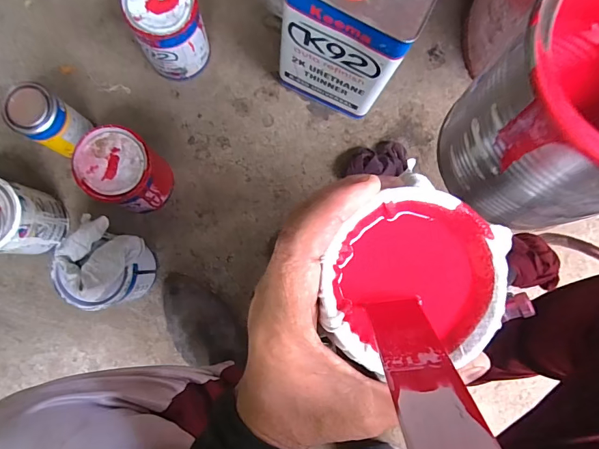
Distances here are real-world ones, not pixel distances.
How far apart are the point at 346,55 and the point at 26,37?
22.06 inches

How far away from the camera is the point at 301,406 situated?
0.179 metres

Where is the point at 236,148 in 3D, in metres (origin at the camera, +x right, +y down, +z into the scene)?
(-0.109, -0.130, 0.685)

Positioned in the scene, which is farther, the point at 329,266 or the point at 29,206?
the point at 29,206

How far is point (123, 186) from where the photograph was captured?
1.771 feet

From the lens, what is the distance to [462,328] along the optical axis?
0.574 feet

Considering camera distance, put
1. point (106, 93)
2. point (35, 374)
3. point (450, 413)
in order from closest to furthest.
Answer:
1. point (450, 413)
2. point (35, 374)
3. point (106, 93)

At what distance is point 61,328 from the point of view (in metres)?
0.629

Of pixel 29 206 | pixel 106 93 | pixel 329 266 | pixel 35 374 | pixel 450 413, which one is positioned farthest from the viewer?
pixel 106 93

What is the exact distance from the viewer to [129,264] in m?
0.517

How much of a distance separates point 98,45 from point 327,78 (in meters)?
0.407

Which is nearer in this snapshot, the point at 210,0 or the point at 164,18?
the point at 164,18

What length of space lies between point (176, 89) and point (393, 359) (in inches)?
26.12

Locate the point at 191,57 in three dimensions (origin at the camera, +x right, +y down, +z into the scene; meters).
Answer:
(-0.172, -0.263, 0.636)

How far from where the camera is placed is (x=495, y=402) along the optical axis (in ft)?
2.184

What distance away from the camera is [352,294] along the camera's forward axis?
176mm

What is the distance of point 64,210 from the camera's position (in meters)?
0.647

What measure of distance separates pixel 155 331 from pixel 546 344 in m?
0.555

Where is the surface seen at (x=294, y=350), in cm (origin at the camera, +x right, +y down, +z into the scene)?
(-0.2, 5.4, 16.5)

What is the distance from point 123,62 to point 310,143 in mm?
351

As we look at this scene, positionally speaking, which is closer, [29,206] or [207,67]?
[29,206]

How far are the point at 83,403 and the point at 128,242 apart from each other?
291 millimetres

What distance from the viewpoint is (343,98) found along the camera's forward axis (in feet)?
2.117
